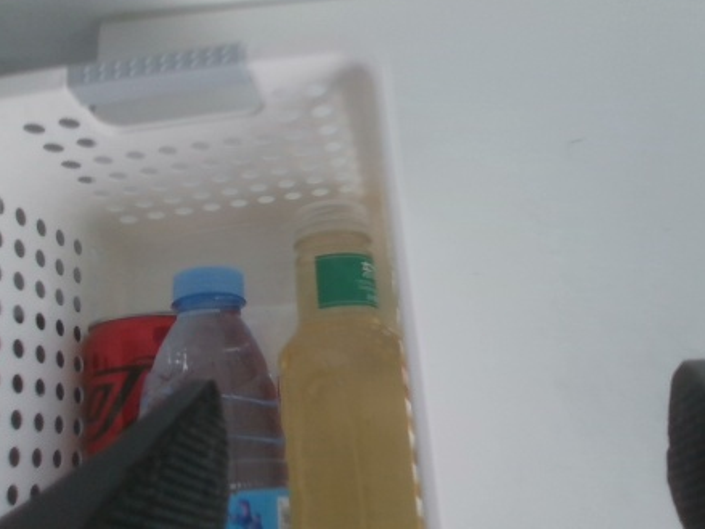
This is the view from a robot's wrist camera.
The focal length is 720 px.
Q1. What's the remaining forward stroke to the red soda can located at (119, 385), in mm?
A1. That'd be 192 mm.

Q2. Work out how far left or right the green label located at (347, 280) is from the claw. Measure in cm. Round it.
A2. For the green label located at (347, 280): 4 cm left.

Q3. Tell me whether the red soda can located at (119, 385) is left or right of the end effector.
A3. From what I can see, left.

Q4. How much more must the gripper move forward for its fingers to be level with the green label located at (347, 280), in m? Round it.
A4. The green label located at (347, 280): 0.21 m.

